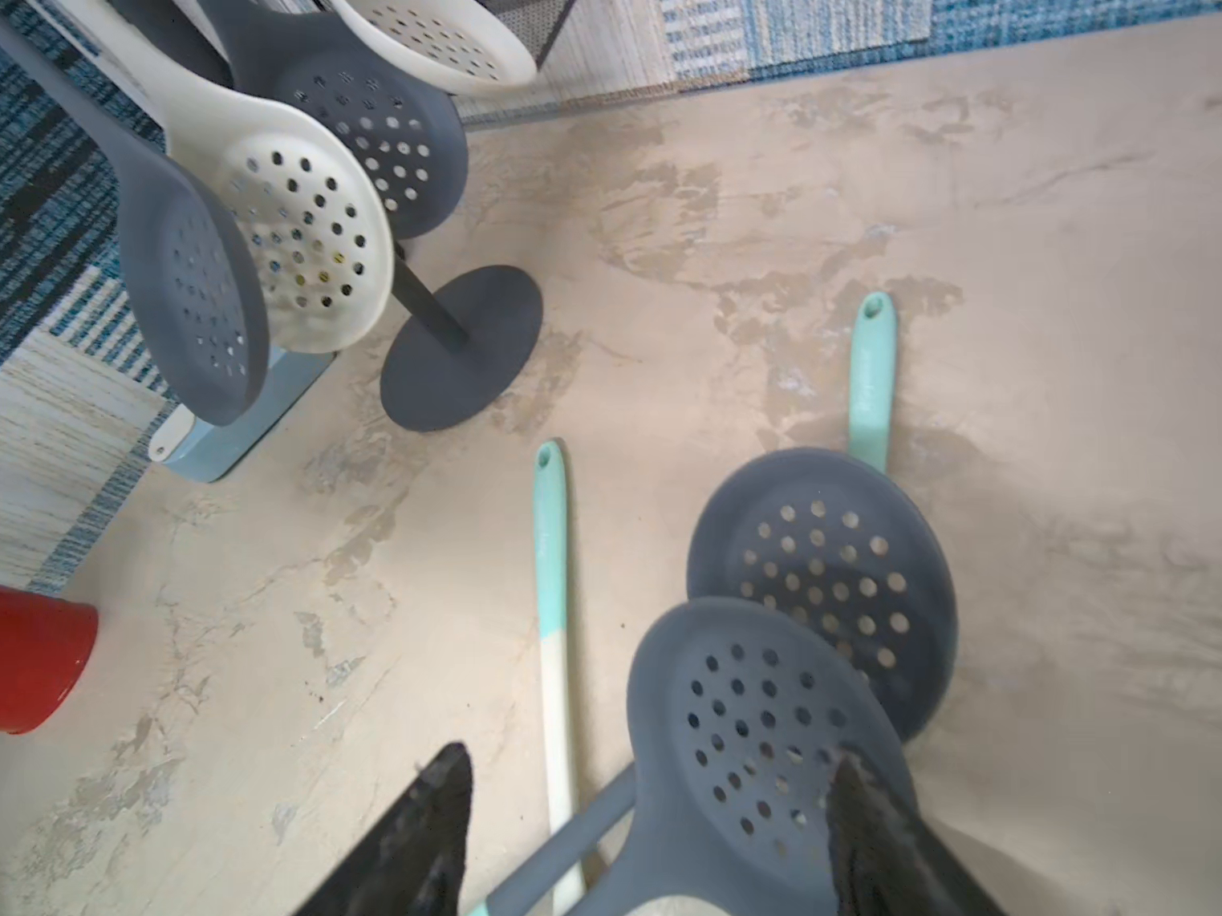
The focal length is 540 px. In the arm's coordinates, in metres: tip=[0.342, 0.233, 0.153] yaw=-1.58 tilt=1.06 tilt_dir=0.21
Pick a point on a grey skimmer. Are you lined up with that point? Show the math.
Grey skimmer: pixel (747, 750)
Where the gripper would land if it went straight down: (769, 811)
Offset right in the image: about -0.004 m
Offset up in the image: about 0.017 m
Image right, in the arm's axes = (cos(yaw), sin(yaw)) = (cos(-1.58), sin(-1.58)) = (-0.009, -1.000)
Image up, in the arm's axes = (-sin(yaw), cos(yaw)) = (1.000, -0.009)
Move = offset right * image right + offset up * image up = -0.004 * (-0.009, -1.000) + 0.017 * (1.000, -0.009) = (0.017, 0.004) m
Target = tip + move = (0.342, 0.233) + (0.017, 0.004) = (0.359, 0.237) m
Distance to move = sqrt(0.017^2 + 0.004^2) = 0.017 m
Lined up (within 0.02 m)? 0.017 < 0.02, so yes
